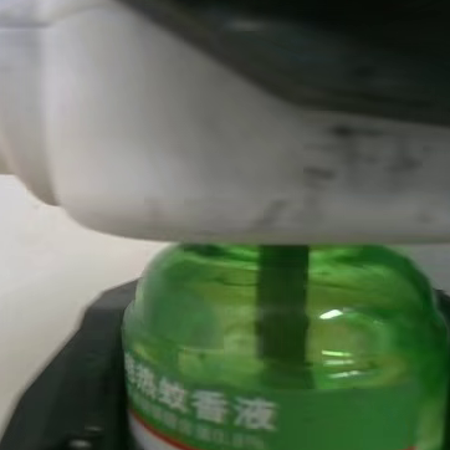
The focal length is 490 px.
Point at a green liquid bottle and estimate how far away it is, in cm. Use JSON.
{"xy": [289, 429], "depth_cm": 5.4}
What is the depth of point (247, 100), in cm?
4.6
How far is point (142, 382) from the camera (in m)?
0.061
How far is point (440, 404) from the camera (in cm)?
6.3
